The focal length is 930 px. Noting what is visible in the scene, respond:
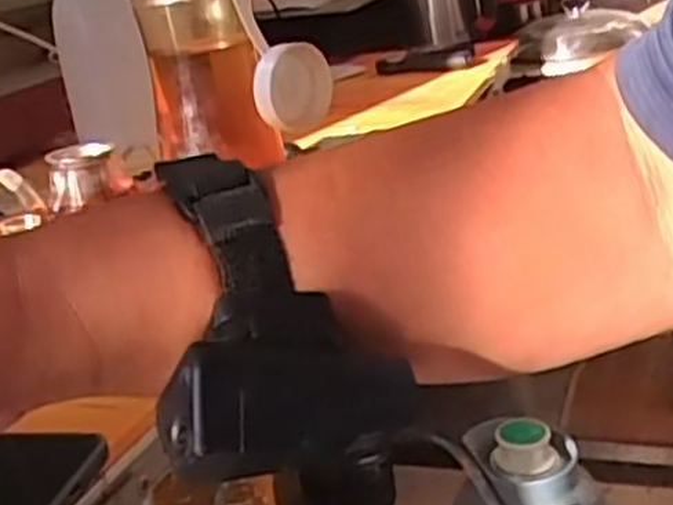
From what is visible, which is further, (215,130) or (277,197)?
(215,130)

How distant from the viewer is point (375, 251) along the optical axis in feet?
0.934

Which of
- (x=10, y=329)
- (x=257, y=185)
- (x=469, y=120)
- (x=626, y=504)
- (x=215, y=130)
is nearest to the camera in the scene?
(x=10, y=329)

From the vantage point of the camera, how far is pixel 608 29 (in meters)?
1.474

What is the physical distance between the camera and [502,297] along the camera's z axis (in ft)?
0.980

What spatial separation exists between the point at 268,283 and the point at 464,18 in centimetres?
133.2

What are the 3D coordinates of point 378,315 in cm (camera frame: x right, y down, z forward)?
(1.3, 1.9, 28.7)

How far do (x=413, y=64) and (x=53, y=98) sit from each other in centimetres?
50.6

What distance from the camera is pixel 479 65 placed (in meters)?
1.324

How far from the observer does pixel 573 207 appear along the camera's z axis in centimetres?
29.6

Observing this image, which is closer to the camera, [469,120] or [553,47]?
[469,120]

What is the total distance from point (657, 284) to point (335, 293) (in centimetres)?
10.8

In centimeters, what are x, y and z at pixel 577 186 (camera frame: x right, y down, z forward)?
(7.6, -2.1, 29.6)

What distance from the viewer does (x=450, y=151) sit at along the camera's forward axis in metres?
0.298

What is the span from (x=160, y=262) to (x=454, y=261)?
0.297 feet

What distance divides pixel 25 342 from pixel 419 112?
3.430 feet

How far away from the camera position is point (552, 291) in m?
0.302

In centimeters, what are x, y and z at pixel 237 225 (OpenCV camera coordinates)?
(-2.9, -0.8, 27.3)

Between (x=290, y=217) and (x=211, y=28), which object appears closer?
(x=290, y=217)

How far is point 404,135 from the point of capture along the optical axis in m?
0.304

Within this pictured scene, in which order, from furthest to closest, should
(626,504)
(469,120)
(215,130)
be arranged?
(626,504), (215,130), (469,120)

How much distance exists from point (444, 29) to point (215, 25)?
81.0 cm

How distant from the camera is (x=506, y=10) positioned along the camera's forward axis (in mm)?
1611
